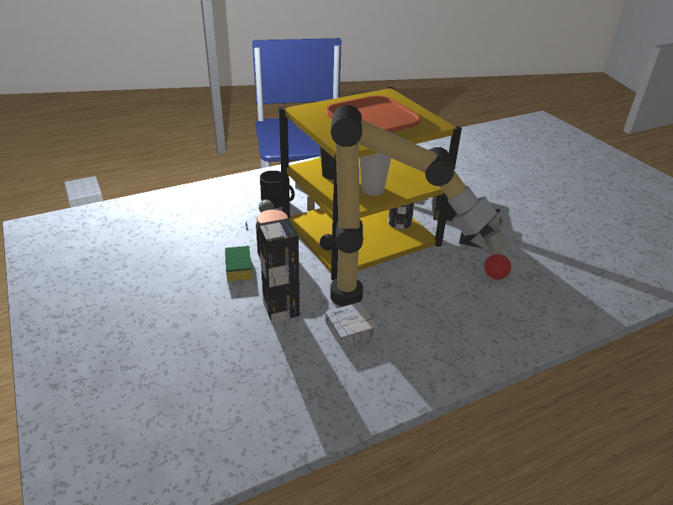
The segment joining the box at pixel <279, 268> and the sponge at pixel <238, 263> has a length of 0.7 ft.
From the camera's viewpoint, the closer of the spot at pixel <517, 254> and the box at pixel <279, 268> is the box at pixel <279, 268>.
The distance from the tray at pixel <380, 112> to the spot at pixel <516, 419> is 4.1 ft.
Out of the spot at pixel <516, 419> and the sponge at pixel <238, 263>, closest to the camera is the sponge at pixel <238, 263>.
